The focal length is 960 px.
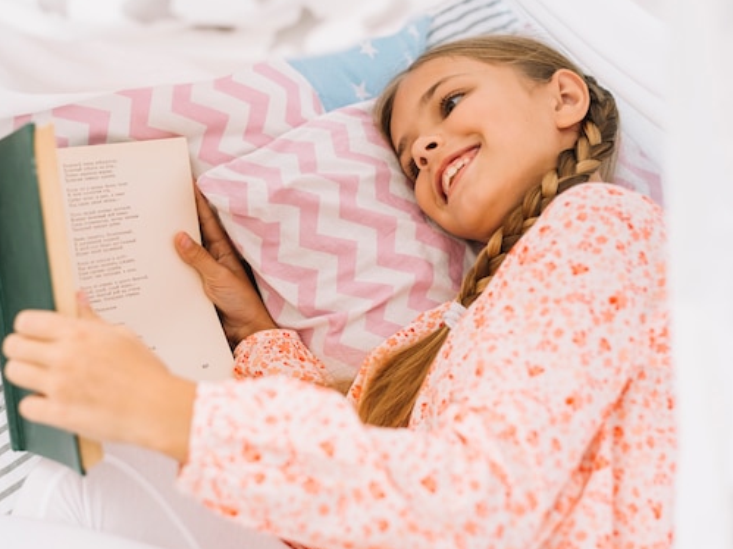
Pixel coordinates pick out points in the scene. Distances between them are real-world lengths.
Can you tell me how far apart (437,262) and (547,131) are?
0.22 m

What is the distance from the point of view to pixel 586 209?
0.87 m

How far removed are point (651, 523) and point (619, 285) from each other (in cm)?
20

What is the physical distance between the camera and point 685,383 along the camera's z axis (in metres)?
0.62

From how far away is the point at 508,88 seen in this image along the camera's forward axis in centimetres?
111

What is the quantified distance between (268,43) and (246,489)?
331mm

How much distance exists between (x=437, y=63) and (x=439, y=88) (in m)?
0.05

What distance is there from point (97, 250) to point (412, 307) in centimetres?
39

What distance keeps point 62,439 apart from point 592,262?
1.54ft

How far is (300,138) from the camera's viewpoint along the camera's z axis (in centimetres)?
125

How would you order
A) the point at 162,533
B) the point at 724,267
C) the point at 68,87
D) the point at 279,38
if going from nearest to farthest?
the point at 724,267 < the point at 279,38 < the point at 162,533 < the point at 68,87

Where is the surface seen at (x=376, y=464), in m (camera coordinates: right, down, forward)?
(0.01, 0.14, 0.70)

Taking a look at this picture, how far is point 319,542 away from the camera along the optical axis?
2.39 ft

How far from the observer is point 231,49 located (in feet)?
2.38

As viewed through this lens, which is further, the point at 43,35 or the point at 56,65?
the point at 56,65

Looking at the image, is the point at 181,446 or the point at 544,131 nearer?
the point at 181,446

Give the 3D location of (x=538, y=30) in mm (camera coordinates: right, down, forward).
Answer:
(237, -337, 1321)

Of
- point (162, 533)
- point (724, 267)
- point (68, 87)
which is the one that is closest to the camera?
point (724, 267)

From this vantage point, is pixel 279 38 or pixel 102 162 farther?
pixel 102 162

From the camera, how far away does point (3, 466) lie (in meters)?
1.04

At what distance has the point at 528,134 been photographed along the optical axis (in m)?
1.09

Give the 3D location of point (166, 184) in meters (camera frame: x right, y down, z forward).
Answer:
(-0.25, -0.11, 1.19)

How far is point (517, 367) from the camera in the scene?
0.77m
